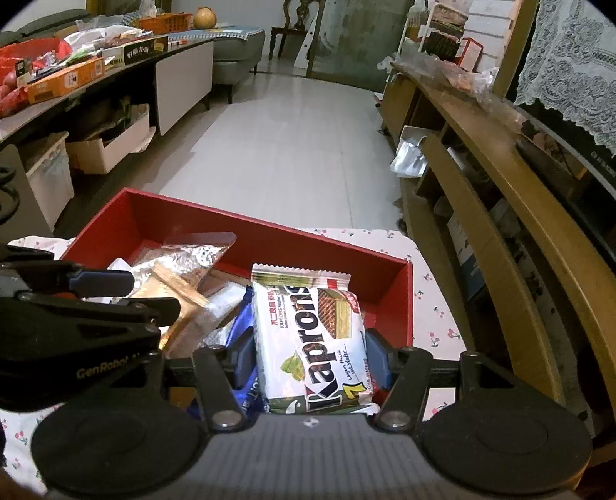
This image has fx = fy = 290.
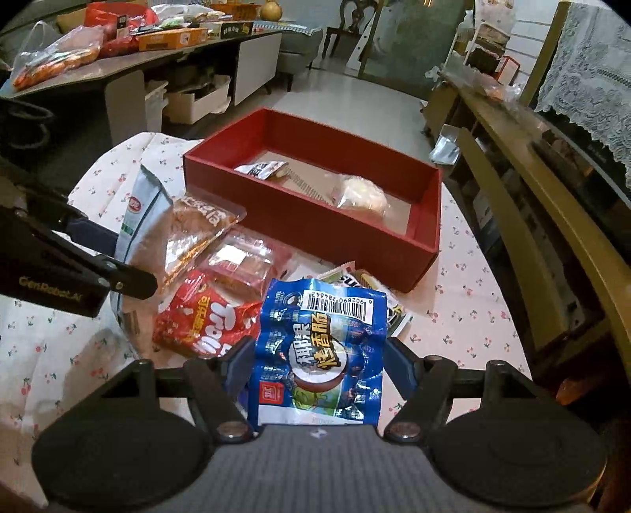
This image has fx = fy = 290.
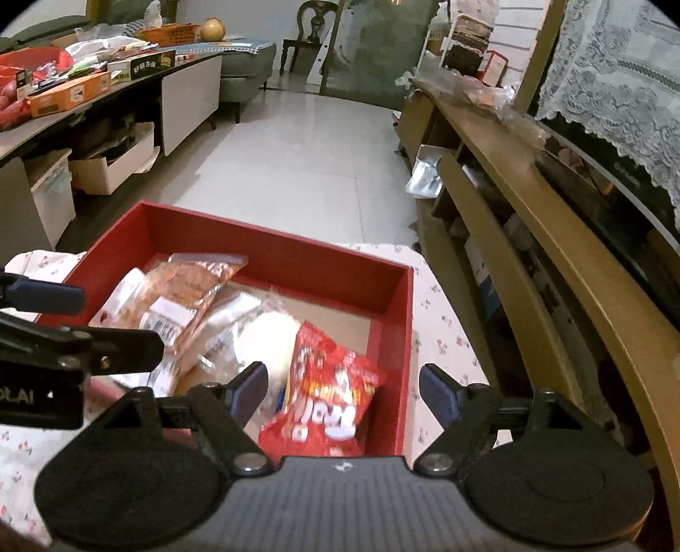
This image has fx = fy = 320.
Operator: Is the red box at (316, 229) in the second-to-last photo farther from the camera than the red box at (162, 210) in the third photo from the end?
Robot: yes
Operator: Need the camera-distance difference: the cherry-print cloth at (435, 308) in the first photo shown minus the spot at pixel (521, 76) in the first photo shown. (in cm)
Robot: -14.8 centimeters
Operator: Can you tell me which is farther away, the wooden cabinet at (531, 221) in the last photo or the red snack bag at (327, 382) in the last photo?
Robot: the wooden cabinet
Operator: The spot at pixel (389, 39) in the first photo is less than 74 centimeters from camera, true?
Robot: no
